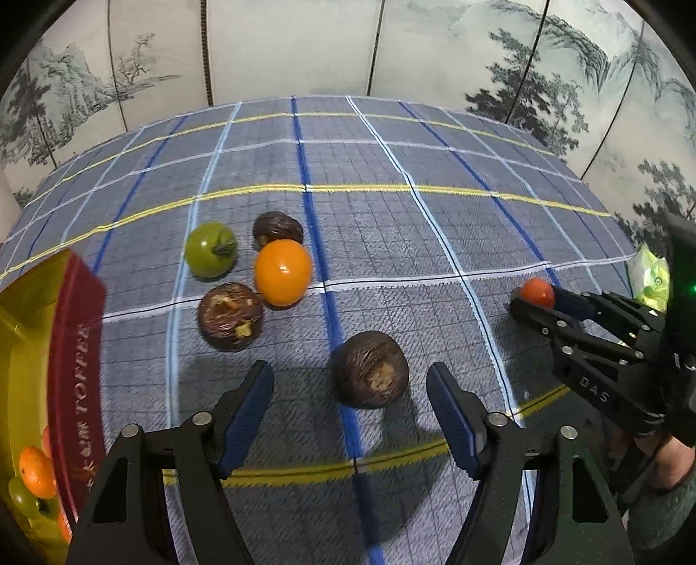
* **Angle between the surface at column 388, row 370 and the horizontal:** 25°
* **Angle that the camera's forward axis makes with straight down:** 36°
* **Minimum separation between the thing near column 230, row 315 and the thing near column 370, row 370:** 4 cm
